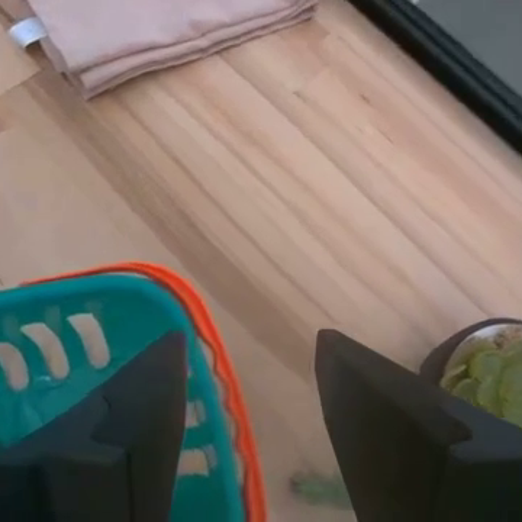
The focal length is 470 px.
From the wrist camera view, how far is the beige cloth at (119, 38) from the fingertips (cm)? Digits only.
32.7
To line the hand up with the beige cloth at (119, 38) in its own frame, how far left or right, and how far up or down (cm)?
left 8.4 / up 9.2
